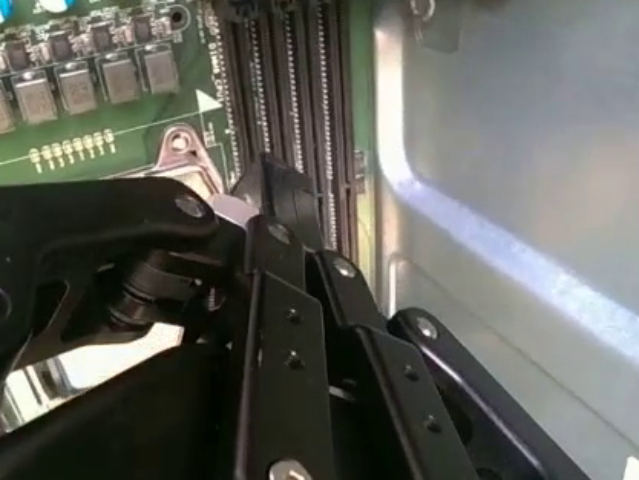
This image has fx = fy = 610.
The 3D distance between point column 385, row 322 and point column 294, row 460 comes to 5.1 centimetres.
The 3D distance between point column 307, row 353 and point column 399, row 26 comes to 11.9 centimetres.
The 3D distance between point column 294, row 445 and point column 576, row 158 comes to 9.7 centimetres.
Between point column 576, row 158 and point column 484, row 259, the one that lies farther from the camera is point column 484, row 259.
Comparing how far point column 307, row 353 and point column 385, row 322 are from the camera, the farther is point column 385, row 322.
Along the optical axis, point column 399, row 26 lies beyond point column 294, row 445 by 10.5 centimetres.
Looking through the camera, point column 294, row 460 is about 6.7 centimetres away.
